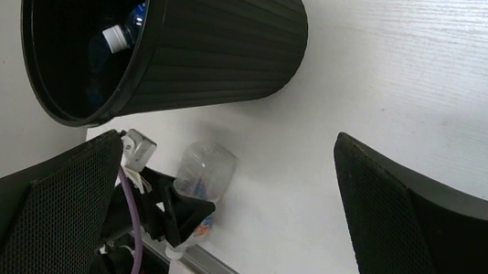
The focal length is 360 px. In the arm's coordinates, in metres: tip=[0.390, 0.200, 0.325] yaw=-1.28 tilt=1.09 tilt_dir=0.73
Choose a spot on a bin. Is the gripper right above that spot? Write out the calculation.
Bin: pixel (222, 39)
Going straight down, the gripper lands at: (416, 124)
Offset right in the image ≈ -0.121 m
Offset up in the image ≈ 0.077 m
Image right, in the arm's axes = (cos(yaw), sin(yaw)) = (cos(-1.28), sin(-1.28)) = (0.287, -0.958)
Image up, in the arm's axes = (-sin(yaw), cos(yaw)) = (0.958, 0.287)
Move = offset right × image right + offset up × image up = -0.121 × (0.287, -0.958) + 0.077 × (0.958, 0.287) = (0.039, 0.138) m
Goal = tip + move = (0.390, 0.200) + (0.039, 0.138) = (0.429, 0.338) m
Length of the move = √(0.039² + 0.138²) = 0.143 m
Lined up (within 0.02 m)? 0.143 ≥ 0.02, so no
